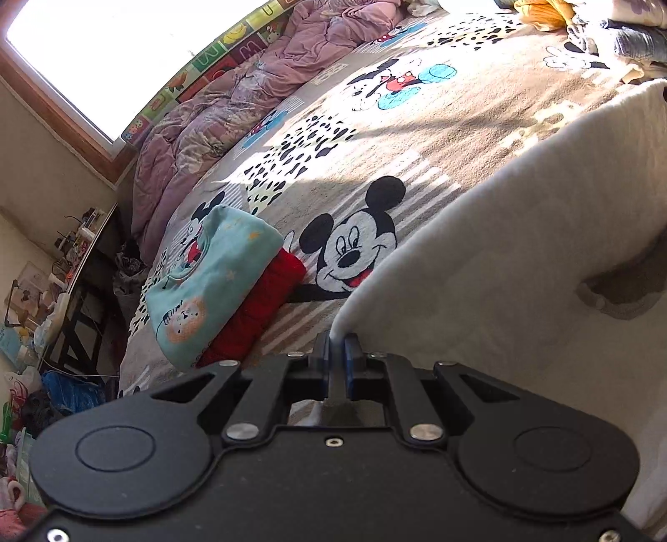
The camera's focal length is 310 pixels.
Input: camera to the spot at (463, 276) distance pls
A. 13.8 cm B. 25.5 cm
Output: A
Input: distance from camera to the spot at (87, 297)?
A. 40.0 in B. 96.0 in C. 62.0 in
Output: C
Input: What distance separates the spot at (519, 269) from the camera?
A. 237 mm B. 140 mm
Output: B
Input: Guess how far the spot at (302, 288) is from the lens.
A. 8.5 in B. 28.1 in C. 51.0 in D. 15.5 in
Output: D
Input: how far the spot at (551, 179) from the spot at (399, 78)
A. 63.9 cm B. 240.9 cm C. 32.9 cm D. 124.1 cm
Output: A
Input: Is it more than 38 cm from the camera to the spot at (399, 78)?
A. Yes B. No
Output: A
